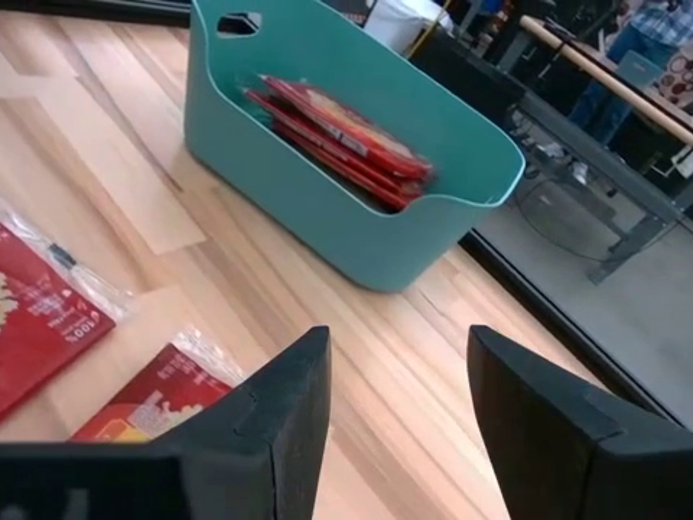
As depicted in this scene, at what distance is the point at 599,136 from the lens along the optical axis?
2513 millimetres

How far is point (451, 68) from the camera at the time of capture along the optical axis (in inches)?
86.15

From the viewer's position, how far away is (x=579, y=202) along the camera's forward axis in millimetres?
2868

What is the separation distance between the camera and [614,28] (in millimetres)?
2636

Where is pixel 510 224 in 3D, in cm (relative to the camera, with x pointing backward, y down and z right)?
(-250.4, -19.0, 88.4)

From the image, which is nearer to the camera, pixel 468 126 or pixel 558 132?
pixel 468 126

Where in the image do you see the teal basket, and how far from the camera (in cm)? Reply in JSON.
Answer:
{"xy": [334, 195], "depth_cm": 33.8}

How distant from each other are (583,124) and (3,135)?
2759mm

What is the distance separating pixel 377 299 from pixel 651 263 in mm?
3280

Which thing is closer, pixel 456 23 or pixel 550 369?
pixel 550 369

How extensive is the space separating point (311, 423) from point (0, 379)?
21.0cm

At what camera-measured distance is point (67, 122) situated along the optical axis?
0.369 metres

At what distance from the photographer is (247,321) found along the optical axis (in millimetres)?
314

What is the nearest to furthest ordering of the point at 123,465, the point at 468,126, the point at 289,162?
1. the point at 123,465
2. the point at 289,162
3. the point at 468,126

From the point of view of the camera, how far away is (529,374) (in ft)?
0.257

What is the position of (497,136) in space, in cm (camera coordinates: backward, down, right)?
(-42.8, -11.3, 13.9)

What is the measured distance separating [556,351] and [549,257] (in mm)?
2172

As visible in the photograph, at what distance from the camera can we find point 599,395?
0.230 ft
